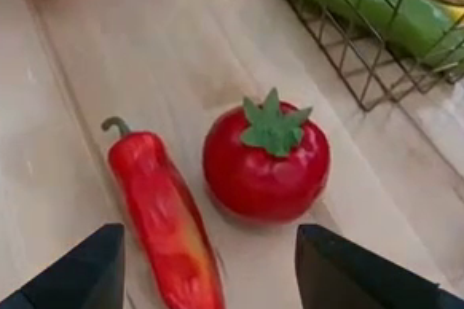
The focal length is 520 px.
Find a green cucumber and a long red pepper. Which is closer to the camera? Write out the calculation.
Green cucumber: pixel (423, 32), depth ≈ 35.9 cm
Long red pepper: pixel (165, 214), depth ≈ 26.9 cm
Compare the depths: 26.9 < 35.9
Answer: long red pepper
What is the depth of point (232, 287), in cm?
28.7
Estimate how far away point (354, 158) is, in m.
0.34
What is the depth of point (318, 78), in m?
0.37
